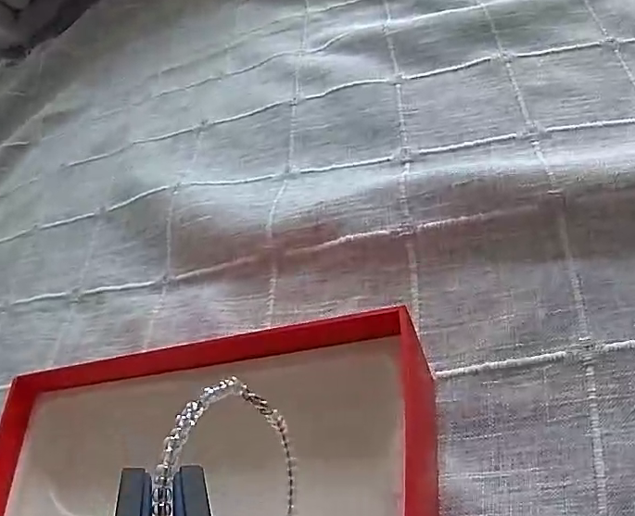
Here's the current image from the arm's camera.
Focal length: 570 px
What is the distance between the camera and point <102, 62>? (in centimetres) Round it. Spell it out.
fifty-nine centimetres
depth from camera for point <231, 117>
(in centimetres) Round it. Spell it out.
forty centimetres
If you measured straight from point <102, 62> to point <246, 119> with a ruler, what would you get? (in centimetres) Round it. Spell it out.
twenty-nine centimetres
